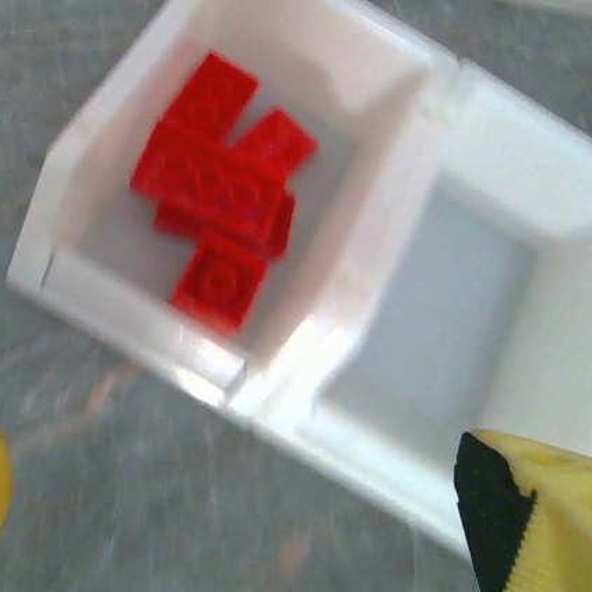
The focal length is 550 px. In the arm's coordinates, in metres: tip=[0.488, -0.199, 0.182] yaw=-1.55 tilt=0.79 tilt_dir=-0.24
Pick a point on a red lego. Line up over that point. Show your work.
Red lego: pixel (222, 277)
Where the gripper would land: (138, 443)
Gap right in the image ≈ 0.029 m
Gap up in the image ≈ 0.067 m
Image right, in the arm's axes = (cos(yaw), sin(yaw)) = (cos(-1.55), sin(-1.55)) = (0.021, -1.000)
Image up, in the arm's axes = (-sin(yaw), cos(yaw)) = (1.000, 0.021)
Move = gap right · image right + gap up · image up = 0.029 · (0.021, -1.000) + 0.067 · (1.000, 0.021) = (0.068, -0.028) m
New position = tip + move = (0.488, -0.199) + (0.068, -0.028) = (0.556, -0.227) m
Length of the move = √(0.068² + (-0.028)²) = 0.074 m
Lined up before moving (within 0.02 m)? 0.074 ≥ 0.02, so no
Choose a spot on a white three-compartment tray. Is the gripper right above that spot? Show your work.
White three-compartment tray: pixel (474, 274)
Where the gripper would land: (138, 443)
Gap right in the image ≈ 0.182 m
Gap up in the image ≈ 0.086 m
Image right, in the arm's axes = (cos(yaw), sin(yaw)) = (cos(-1.55), sin(-1.55)) = (0.021, -1.000)
Image up, in the arm's axes = (-sin(yaw), cos(yaw)) = (1.000, 0.021)
Move = gap right · image right + gap up · image up = 0.182 · (0.021, -1.000) + 0.086 · (1.000, 0.021) = (0.090, -0.180) m
New position = tip + move = (0.488, -0.199) + (0.090, -0.180) = (0.578, -0.379) m
Length of the move = √(0.090² + (-0.180)²) = 0.201 m
Lined up (within 0.02 m)? 0.201 ≥ 0.02, so no
